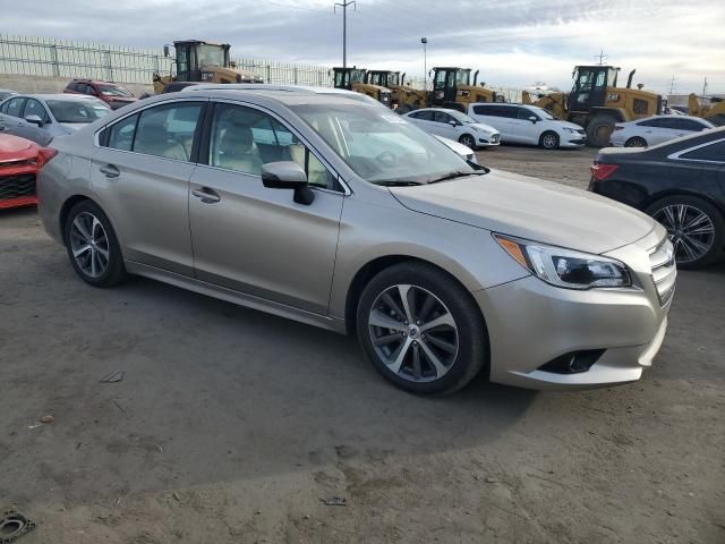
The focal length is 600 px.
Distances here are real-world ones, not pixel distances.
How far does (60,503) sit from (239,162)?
7.51 feet

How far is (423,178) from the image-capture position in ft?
12.6

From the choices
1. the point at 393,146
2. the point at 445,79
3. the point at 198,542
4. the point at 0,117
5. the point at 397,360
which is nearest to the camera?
the point at 198,542

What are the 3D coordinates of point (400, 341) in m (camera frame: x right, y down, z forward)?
(0.22, 0.41, 3.49)

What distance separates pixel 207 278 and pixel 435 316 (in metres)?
1.74

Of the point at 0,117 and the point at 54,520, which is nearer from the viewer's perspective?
the point at 54,520

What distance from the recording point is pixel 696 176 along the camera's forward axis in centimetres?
609

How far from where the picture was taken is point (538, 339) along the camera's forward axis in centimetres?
299

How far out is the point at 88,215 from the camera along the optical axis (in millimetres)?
4871

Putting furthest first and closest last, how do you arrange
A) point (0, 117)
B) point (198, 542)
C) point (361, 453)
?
point (0, 117)
point (361, 453)
point (198, 542)

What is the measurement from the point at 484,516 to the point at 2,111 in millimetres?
13243

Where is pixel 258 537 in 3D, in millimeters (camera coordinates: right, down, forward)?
(-412, 1056, 2375)

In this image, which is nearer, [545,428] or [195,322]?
[545,428]

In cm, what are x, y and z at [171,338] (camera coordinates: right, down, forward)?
(-132, 46, 415)

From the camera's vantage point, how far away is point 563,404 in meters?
3.45

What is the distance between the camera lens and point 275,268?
12.4 feet

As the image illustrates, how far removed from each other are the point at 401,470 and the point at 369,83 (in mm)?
29756

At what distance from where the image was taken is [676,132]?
62.6 ft

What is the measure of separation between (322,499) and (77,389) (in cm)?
172

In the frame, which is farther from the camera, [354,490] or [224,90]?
[224,90]

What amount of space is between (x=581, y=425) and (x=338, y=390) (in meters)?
1.37

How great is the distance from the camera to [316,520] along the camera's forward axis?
8.14 ft

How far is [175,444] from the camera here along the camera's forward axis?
295 cm
